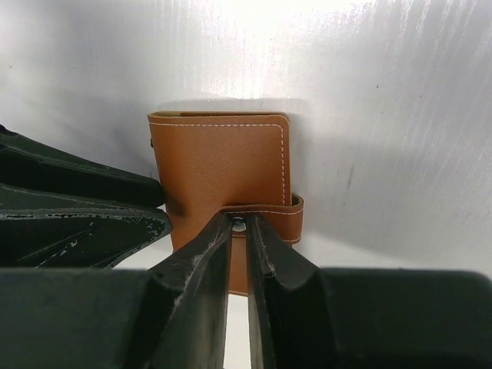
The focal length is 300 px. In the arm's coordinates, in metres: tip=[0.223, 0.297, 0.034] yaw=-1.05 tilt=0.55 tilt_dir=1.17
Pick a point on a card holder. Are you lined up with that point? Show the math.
Card holder: pixel (224, 161)
Where the gripper would land: (249, 209)
Offset right in the picture: about -0.012 m
Offset up in the picture: about 0.025 m
Picture right, in the arm's axes = (cos(yaw), sin(yaw)) = (cos(-1.05), sin(-1.05)) = (0.498, -0.867)
Picture up, in the arm's axes = (-sin(yaw), cos(yaw)) = (0.867, 0.498)
Move = offset right * picture right + offset up * picture up = -0.012 * (0.498, -0.867) + 0.025 * (0.867, 0.498) = (0.016, 0.023) m
Target = tip + move = (0.223, 0.297) + (0.016, 0.023) = (0.239, 0.320) m
Length of the move = sqrt(0.016^2 + 0.023^2) = 0.028 m
Lined up (within 0.02 m)? 0.028 >= 0.02, so no
